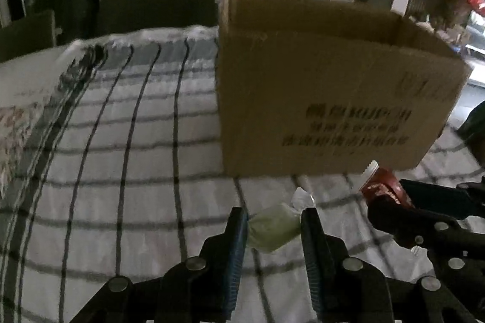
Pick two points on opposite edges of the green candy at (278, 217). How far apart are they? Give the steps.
True size ≈ 2.0 cm
Endpoints: (271, 205), (291, 240)
Size in pixels = √((291 - 271)² + (240 - 205)²) = 40 px
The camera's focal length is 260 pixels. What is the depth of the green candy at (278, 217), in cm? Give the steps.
Depth = focal length × true size / size in pixels = 260 × 2.0 / 40 = 13.0 cm
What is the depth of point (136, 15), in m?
0.563
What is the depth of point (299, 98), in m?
0.194
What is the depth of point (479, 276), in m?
0.065
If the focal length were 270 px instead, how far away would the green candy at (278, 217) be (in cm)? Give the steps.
Depth = focal length × true size / size in pixels = 270 × 2.0 / 40 = 13.5 cm
